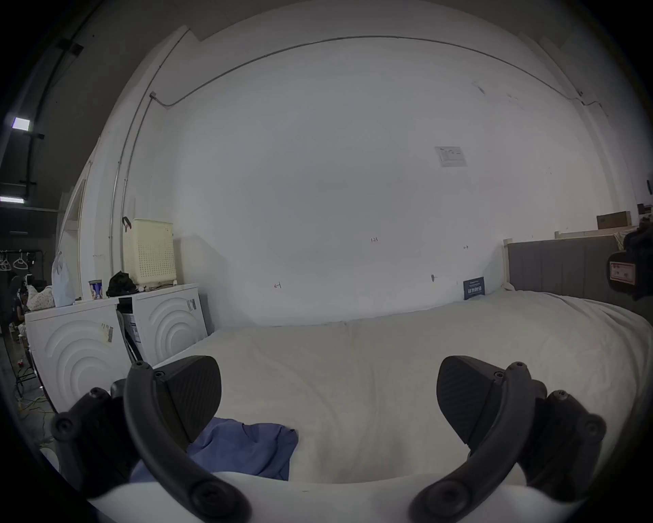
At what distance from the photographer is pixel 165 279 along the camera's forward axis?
3.637 ft

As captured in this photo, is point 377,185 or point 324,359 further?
point 377,185

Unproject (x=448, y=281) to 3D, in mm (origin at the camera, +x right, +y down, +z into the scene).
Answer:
(771, 123, 1071)

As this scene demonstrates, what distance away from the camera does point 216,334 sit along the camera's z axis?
3.367 feet

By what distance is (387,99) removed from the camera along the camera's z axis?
108.2cm

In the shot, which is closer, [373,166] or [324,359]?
[324,359]

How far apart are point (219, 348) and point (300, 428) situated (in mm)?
671

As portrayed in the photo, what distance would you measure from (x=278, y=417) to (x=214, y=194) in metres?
1.497

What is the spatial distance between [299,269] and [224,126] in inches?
56.31

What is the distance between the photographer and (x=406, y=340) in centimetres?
70.1

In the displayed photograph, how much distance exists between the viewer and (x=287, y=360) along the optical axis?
2.205 feet

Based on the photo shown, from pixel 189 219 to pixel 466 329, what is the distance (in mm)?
1950

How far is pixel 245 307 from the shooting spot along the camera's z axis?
1.260 metres

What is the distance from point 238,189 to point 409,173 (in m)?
1.186

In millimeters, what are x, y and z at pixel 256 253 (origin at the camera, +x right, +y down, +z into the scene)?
(-469, -57, 1240)

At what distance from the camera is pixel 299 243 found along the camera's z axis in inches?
47.15

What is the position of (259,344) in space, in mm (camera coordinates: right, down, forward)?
(-324, 397, 847)

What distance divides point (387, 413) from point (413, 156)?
53.34 inches

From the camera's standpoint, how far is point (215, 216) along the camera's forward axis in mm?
1286

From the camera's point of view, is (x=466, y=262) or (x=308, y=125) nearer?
(x=466, y=262)

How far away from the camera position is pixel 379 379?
0.481m
